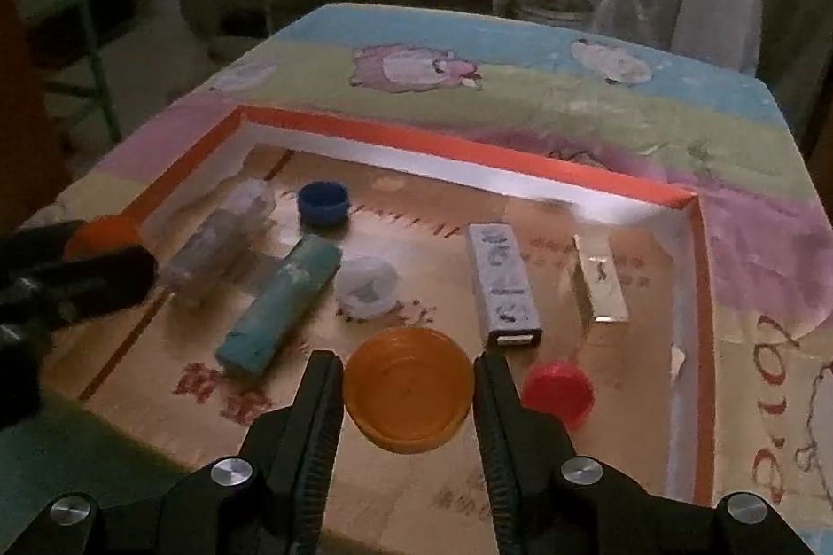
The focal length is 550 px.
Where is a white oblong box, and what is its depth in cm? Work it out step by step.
Position in the image: (504, 288)
Edges: (474, 289), (528, 280)
Size in the image = √((528 − 474)² + (289 − 280)²) = 55 px
True size ≈ 2.6 cm
Depth = focal length × true size / size in the image = 550 × 2.6 / 55 = 26.0 cm
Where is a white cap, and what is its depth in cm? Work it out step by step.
Position in the image: (367, 288)
Edges: (333, 288), (399, 288)
Size in the image = 399 − 333 = 66 px
True size ≈ 3.0 cm
Depth = focal length × true size / size in the image = 550 × 3.0 / 66 = 25.0 cm
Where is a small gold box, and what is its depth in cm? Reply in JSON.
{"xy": [602, 279], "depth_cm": 25.0}
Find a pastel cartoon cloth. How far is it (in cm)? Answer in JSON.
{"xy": [511, 80], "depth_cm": 46.1}
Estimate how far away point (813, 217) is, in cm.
32.4
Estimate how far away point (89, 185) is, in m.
0.336
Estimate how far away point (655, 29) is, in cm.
122.2
